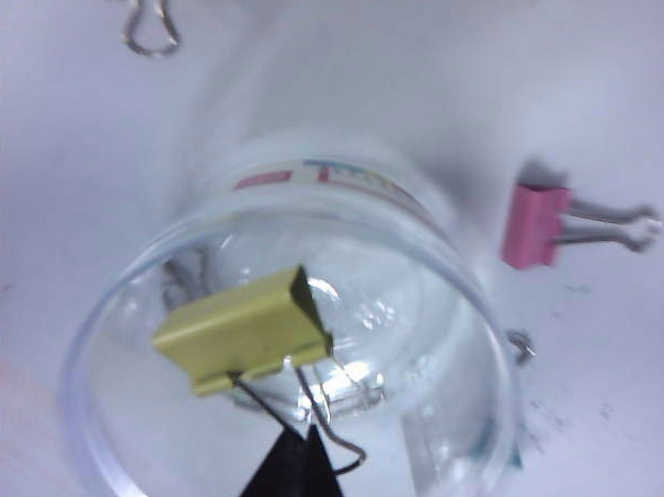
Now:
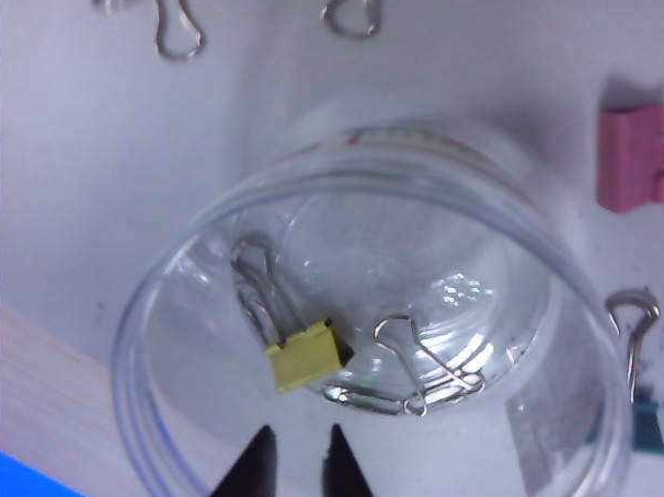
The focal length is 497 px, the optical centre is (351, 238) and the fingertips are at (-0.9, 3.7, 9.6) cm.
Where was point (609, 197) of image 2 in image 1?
[511, 255]
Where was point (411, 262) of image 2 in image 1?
[340, 288]
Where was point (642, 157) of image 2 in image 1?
[543, 227]
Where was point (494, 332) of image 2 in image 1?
[399, 355]
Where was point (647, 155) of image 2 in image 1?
[547, 227]
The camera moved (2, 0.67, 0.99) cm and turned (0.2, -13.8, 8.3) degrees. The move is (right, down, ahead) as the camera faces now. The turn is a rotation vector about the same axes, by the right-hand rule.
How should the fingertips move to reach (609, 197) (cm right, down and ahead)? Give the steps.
Same point in image 1: (511, 255)
Lens distortion: small
Corrected for the turn = (511, 255) rotated by (-0.2, 13.8, -8.3) degrees = (658, 223)
Parallax in x = 658 - 609 = 49 px
Pixels from centre = 658 - 351 = 307 px
Depth = (focal length * move right - pixels from centre * move ahead) / parallax = (497 * 2 - 307 * 0.99) / 49 = (994 - 303.93) / 49 = 690.07 / 49 = 14.1 cm
Right of the camera = (x - centre x) * depth / focal length = (609 - 351) * 14.1 / 497 = 7.3 cm
Down from the camera = (y - centre y) * depth / focal length = (197 - 238) * 14.1 / 497 = -1.2 cm
Offset = (right, down, depth) - fingertips = (7.3, -1.2, 14.1) - (-0.9, 3.7, 9.6) = (8.2, -4.9, 4.5) cm
Is that point where the fingertips would close? no
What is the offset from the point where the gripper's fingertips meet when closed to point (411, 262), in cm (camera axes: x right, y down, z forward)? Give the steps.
Same point in image 1: (340, 288)
Lens distortion: small
Corrected for the turn = (340, 288) rotated by (-0.2, 13.8, -8.3) degrees = (469, 283)
Parallax in x = 469 - 411 = 58 px
Pixels from centre = 469 - 351 = 118 px
Depth = (focal length * move right - pixels from centre * move ahead) / parallax = (497 * 2 - 118 * 0.99) / 58 = (994 - 116.82) / 58 = 877.18 / 58 = 15.1 cm
Right of the camera = (x - centre x) * depth / focal length = (411 - 351) * 15.1 / 497 = 1.8 cm
Down from the camera = (y - centre y) * depth / focal length = (262 - 238) * 15.1 / 497 = 0.7 cm
Offset = (right, down, depth) - fingertips = (1.8, 0.7, 15.1) - (-0.9, 3.7, 9.6) = (2.7, -3.0, 5.5) cm
Is that point where the fingertips would close? no
